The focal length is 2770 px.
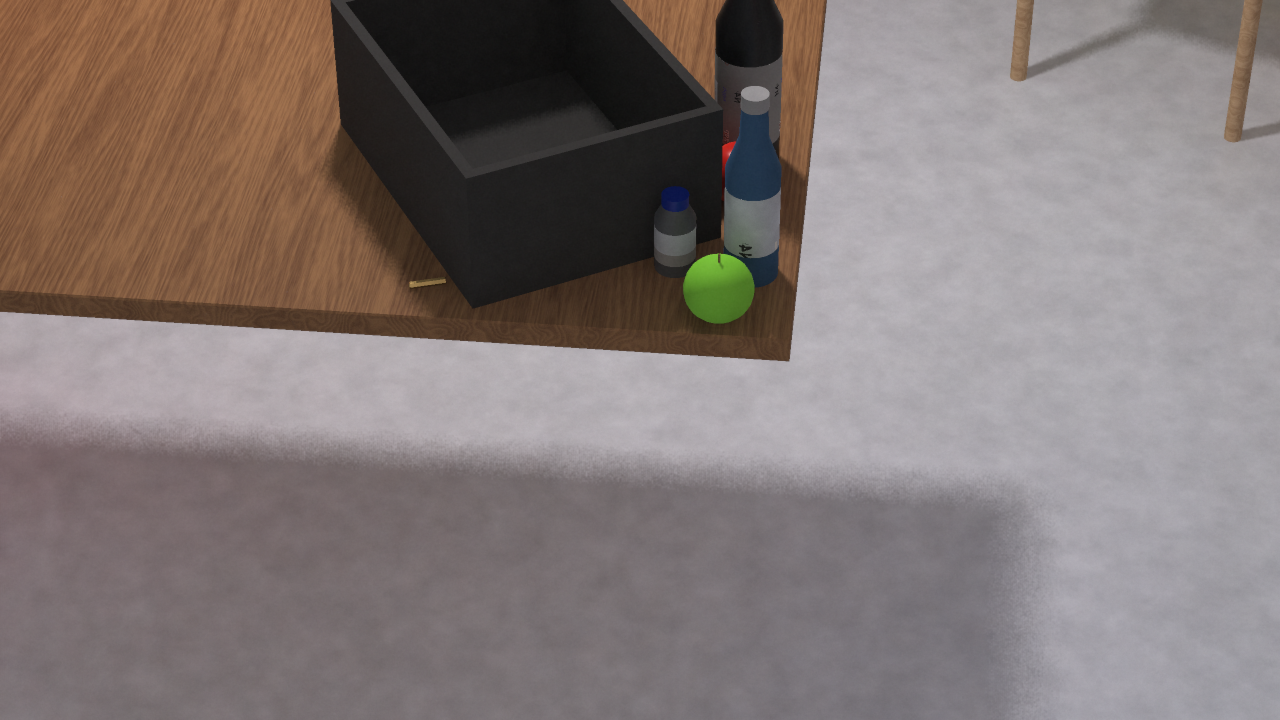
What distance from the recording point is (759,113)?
2.892 meters

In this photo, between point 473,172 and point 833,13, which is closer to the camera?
point 473,172

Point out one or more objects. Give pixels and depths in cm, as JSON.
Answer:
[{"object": "bottle", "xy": [753, 191], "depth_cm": 293.4}]

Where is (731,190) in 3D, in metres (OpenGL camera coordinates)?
(0.097, 0.180, -2.947)

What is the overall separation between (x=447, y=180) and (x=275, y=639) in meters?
0.925

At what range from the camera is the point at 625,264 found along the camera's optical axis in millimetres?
3047

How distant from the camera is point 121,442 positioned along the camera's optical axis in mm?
3945

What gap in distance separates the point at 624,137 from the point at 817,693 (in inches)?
36.59

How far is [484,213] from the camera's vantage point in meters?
2.918

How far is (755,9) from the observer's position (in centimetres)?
305.4

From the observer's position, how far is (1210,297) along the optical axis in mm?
4203

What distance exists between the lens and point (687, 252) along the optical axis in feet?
9.880

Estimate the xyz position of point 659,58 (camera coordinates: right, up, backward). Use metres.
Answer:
(0.022, 0.334, -3.072)

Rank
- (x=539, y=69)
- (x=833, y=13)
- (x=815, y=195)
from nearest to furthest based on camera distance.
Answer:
(x=539, y=69) < (x=815, y=195) < (x=833, y=13)

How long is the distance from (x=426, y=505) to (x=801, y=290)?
73.3 centimetres

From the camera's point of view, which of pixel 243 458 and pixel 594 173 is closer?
pixel 594 173

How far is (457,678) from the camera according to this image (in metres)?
3.571

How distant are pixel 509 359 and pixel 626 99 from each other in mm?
958
